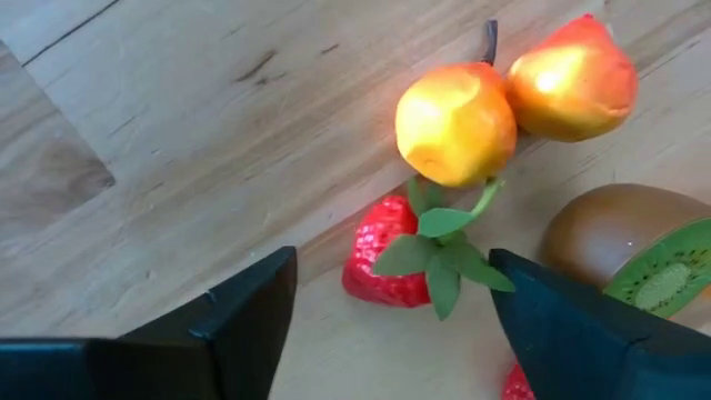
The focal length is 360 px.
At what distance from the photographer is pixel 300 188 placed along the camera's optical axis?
4.25 inches

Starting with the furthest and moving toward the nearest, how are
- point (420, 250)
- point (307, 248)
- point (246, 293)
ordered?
point (307, 248)
point (420, 250)
point (246, 293)

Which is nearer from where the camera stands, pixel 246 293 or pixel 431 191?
pixel 246 293

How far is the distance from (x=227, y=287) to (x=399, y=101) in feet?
0.229

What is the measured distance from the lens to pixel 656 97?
12.1 cm

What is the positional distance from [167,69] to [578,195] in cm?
13.5

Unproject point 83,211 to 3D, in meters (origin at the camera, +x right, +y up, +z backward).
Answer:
(-0.076, -0.002, -0.099)

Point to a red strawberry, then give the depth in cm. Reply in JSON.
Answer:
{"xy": [383, 267], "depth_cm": 9.4}

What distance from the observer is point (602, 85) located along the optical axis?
0.087m

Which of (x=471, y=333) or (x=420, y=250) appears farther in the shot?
(x=471, y=333)

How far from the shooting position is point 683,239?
9.1 centimetres

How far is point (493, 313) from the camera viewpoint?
5.15 inches

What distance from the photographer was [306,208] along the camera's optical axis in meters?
0.110

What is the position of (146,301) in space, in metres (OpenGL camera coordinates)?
(-0.064, -0.030, -0.108)

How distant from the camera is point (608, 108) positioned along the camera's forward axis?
0.088m

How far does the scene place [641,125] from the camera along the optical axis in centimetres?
12.3

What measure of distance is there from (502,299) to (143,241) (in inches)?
4.01

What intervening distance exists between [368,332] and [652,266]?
0.085m
